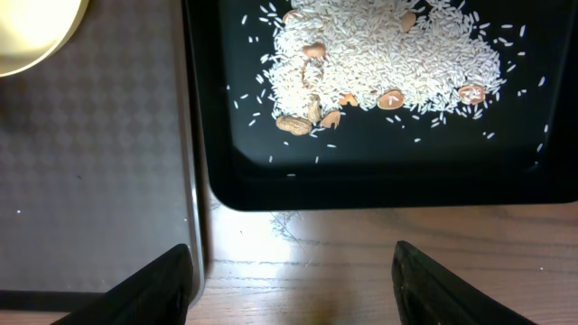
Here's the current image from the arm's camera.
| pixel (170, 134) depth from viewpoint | 0.237 m. |
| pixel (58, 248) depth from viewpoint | 0.273 m. |
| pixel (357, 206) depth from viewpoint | 0.211 m. |
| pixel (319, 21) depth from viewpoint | 0.207 m. |
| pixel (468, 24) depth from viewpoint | 0.204 m. |
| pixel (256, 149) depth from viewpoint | 0.239 m. |
